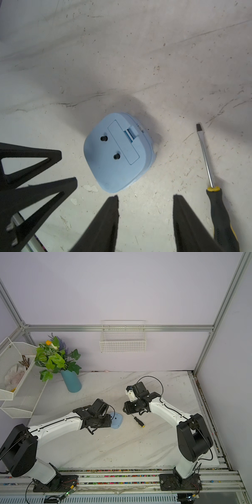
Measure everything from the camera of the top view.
The arm's lateral step to align the jaws with the alarm seen at 116,161 is 1.5 inches to the left.
